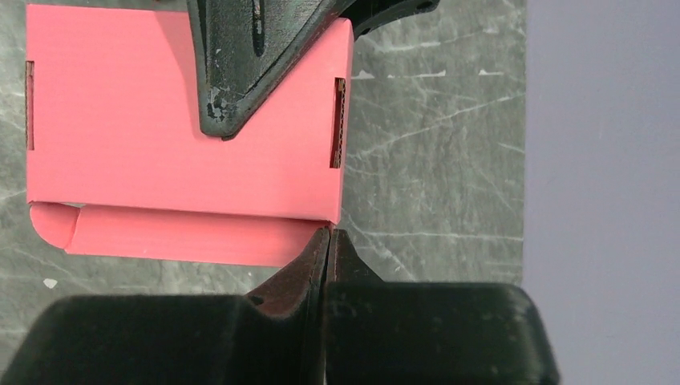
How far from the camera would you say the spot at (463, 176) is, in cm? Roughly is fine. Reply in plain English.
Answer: The depth of the spot at (463, 176) is 51 cm.
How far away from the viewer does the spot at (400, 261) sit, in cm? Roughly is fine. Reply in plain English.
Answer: The camera is separated from the spot at (400, 261) by 49 cm.
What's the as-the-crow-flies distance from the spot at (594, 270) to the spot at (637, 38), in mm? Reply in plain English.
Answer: From the spot at (594, 270) to the spot at (637, 38) it is 311 mm.
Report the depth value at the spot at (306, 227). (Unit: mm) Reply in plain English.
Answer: The estimated depth of the spot at (306, 227) from the camera is 158 mm.
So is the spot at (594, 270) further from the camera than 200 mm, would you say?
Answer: Yes.
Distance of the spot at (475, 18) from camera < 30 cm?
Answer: No.
